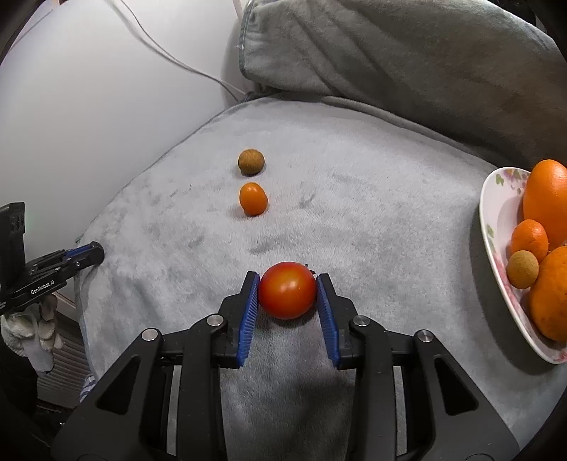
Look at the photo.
1. Depth of pixel (124, 152) from the viewer, in cm?
approx. 27.5 cm
2. How far is pixel (242, 119) from me, looking through this camera, in cm?
approx. 32.5 cm
3. Could you tell me how far apart pixel (209, 258) and pixel (427, 120) really are, in cm?
approx. 28.9 cm
4. Any idea how far pixel (427, 225) is from pixel (242, 119), in cm?
approx. 30.9 cm
5. Report the depth difference of pixel (169, 94) with respect to pixel (354, 326). Use cm.
approx. 21.0 cm
